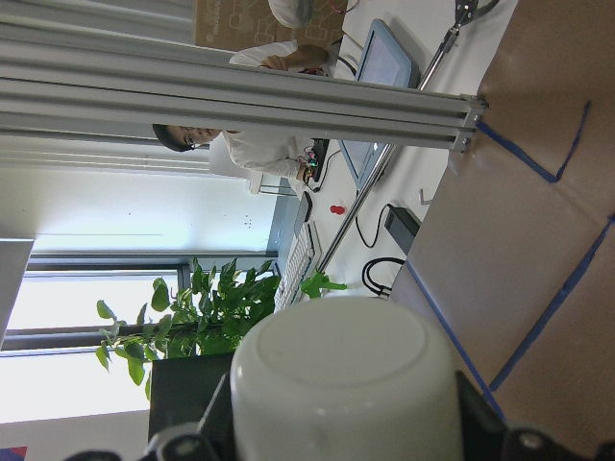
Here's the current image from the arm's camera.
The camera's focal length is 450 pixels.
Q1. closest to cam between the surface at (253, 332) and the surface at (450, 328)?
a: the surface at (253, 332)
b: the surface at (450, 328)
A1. a

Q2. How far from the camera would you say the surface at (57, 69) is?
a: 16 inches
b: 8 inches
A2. a

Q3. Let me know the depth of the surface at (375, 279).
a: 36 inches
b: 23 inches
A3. a

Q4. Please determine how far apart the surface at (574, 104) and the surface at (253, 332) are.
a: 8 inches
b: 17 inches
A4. b

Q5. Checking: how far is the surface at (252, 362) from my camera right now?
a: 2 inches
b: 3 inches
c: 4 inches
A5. c

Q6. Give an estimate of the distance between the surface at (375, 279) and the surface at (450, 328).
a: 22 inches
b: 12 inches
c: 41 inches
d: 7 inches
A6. b

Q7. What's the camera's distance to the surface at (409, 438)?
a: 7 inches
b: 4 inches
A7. b

